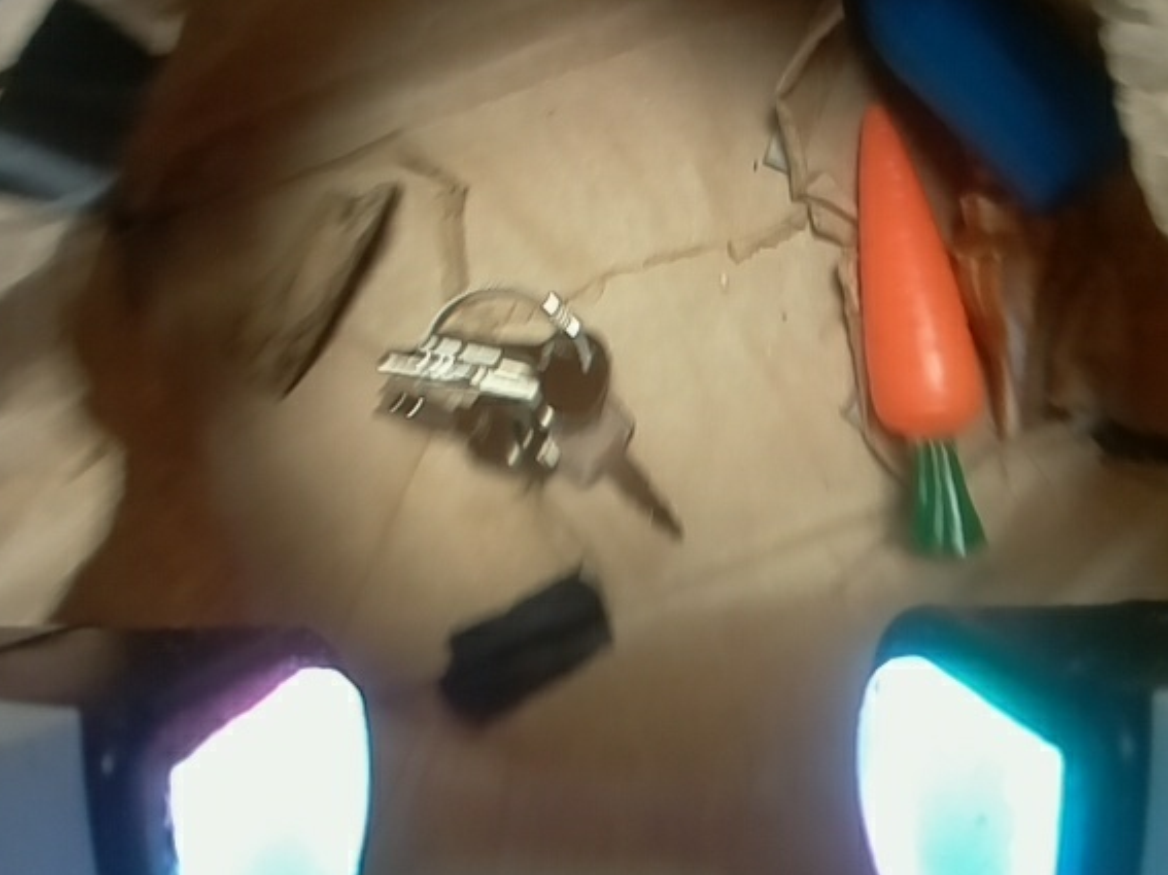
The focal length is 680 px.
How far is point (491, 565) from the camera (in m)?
0.205
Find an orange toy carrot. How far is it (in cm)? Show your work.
Location: (923, 369)
Edge pixels: (861, 126), (967, 551)
Span in pixels = √((967 − 861)² + (551 − 126)²) = 438 px
Actual span ≈ 12.9 cm
Distance = focal length × actual span / span in pixels = 680 × 12.9 / 438 = 20.0 cm
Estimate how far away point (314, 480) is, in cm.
20.4
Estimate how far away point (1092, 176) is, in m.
0.146
